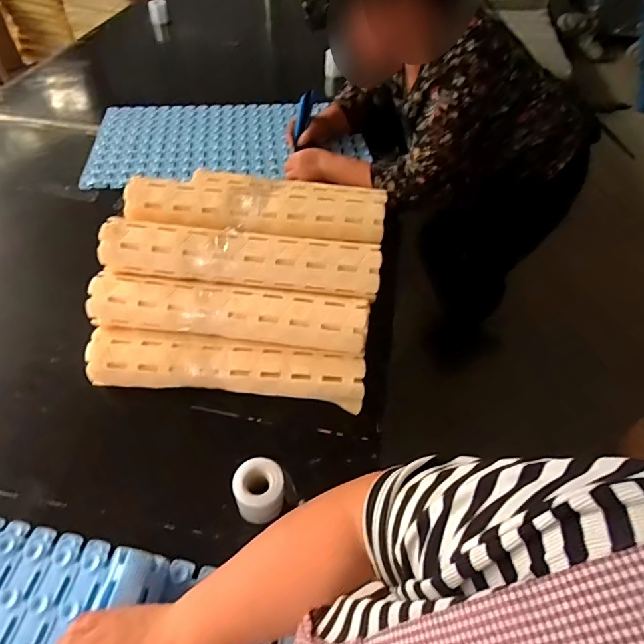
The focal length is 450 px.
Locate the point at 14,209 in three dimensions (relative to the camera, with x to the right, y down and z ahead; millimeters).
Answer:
(-713, -260, 1054)

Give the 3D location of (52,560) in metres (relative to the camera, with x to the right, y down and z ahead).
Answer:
(-0.310, 0.275, 0.524)

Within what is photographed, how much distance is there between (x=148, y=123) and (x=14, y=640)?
1.216 meters

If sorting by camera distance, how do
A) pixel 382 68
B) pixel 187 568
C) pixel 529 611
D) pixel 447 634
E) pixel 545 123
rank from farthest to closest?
1. pixel 382 68
2. pixel 545 123
3. pixel 187 568
4. pixel 447 634
5. pixel 529 611

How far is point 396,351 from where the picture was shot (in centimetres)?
175.2

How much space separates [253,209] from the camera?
711mm

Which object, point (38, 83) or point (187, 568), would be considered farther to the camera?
point (38, 83)

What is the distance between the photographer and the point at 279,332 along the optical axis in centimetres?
64.8

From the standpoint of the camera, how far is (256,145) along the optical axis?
1.233m

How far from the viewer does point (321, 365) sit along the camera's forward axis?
663 mm

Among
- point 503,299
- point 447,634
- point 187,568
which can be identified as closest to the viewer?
point 447,634

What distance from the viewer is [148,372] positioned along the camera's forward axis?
0.662 meters

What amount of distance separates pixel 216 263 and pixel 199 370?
15.7cm

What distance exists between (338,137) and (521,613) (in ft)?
4.030

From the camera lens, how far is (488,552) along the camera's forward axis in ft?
0.757

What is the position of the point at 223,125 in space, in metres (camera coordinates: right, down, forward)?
(-0.282, -0.561, 1.296)

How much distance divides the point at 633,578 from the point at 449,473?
0.154m

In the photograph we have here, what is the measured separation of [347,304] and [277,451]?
23.2cm

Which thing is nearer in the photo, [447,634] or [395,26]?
[447,634]

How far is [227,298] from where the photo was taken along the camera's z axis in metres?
0.653

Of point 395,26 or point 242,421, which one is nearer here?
point 242,421

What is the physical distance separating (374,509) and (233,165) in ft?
3.312

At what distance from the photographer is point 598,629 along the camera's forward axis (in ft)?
0.567
